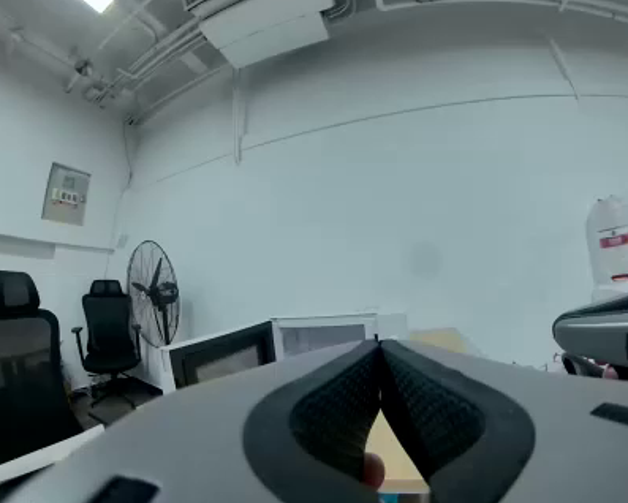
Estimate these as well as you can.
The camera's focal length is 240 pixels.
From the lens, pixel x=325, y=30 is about 1.33 meters away.
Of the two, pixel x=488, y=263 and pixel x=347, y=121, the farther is pixel x=347, y=121.
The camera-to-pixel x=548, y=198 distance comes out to 0.93 meters.
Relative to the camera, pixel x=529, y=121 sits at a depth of 0.97 meters.
